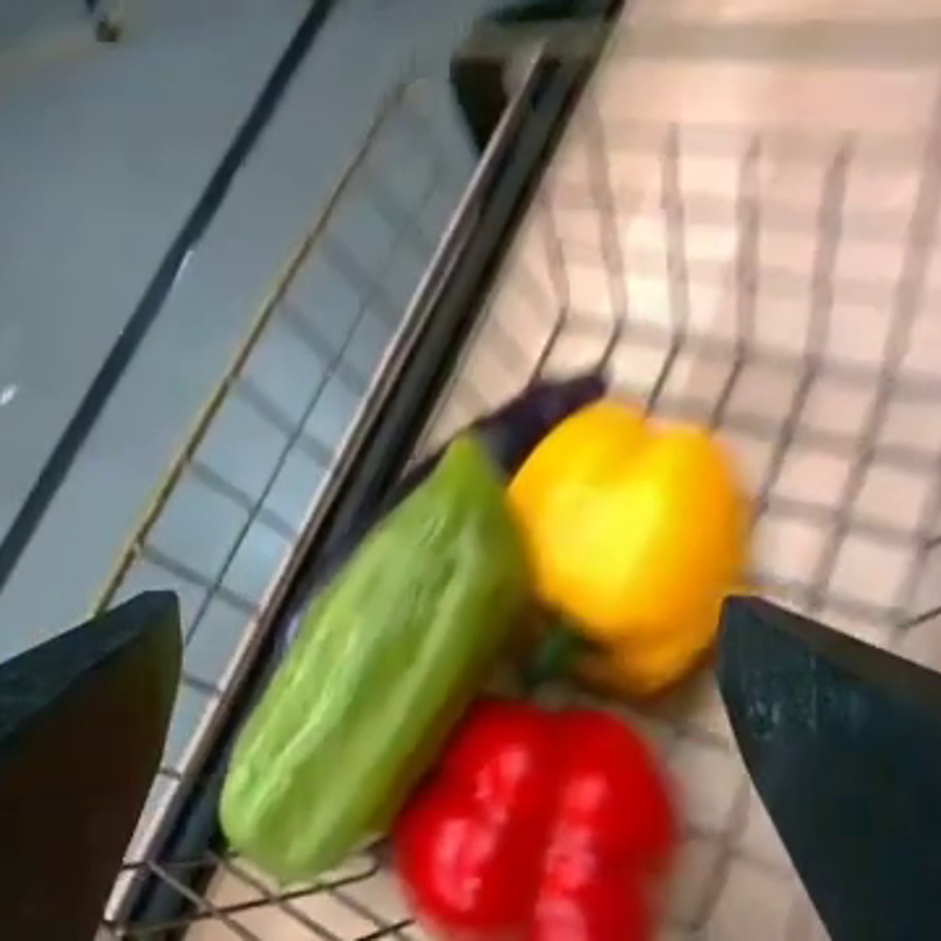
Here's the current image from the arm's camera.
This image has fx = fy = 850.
Operator: If only the right half of the picture were blacked out, would the yellow pepper at pixel (x=623, y=534) be mostly blacked out too?
Robot: yes
Operator: Which way in the image would the yellow pepper at pixel (x=623, y=534) need to slide to cover the green gourd at pixel (x=375, y=652), left or right?
Robot: left
Operator: If the image is revealed gradually from the bottom up, which of the yellow pepper at pixel (x=623, y=534) or the red pepper at pixel (x=544, y=811) appears first?
Robot: the red pepper
Operator: If the red pepper at pixel (x=544, y=811) and the green gourd at pixel (x=375, y=652) swapped places, would the red pepper at pixel (x=544, y=811) end up farther left in the picture?
Robot: yes
